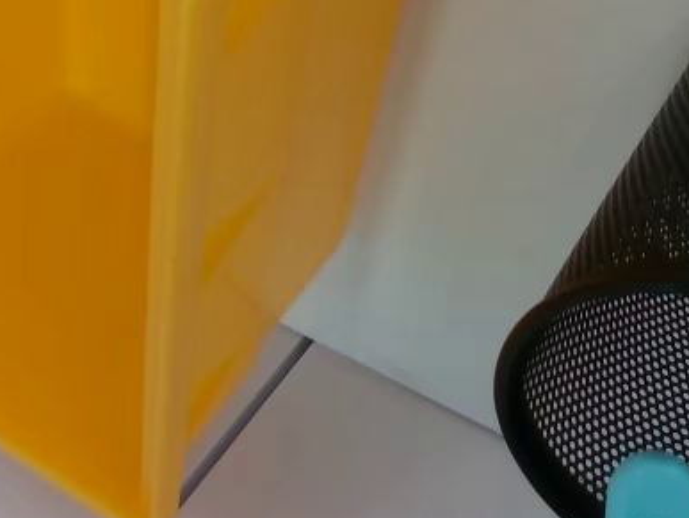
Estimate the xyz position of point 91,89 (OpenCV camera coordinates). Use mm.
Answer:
(-85, -57, 371)

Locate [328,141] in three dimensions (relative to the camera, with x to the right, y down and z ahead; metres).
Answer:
(-0.004, -0.031, 0.281)

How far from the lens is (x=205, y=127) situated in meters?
0.19

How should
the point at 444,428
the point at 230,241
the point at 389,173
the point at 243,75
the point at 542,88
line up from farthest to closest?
the point at 444,428 → the point at 389,173 → the point at 542,88 → the point at 230,241 → the point at 243,75

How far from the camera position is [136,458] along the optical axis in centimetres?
28.9

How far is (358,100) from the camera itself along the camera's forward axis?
29.2 centimetres

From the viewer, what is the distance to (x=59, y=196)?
0.35 meters

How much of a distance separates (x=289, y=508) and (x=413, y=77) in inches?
6.07

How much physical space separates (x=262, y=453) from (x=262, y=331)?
3.38 inches

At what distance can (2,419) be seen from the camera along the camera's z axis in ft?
0.97

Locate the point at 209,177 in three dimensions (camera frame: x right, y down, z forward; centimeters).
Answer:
(-2.5, -1.5, 20.4)

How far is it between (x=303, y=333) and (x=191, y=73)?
0.836 feet

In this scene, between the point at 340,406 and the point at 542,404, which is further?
the point at 340,406

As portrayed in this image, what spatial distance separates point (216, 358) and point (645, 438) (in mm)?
108

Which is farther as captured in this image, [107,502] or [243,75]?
[107,502]

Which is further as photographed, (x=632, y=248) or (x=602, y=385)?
(x=602, y=385)

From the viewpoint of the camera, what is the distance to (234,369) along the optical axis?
11.69 inches

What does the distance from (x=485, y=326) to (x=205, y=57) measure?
0.20 meters

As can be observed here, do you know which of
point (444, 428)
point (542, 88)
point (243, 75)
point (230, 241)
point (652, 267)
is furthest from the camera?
point (444, 428)

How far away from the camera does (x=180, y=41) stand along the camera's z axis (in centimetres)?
16.1

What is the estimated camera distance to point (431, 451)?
0.39m

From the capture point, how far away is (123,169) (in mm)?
361

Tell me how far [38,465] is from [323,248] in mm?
105
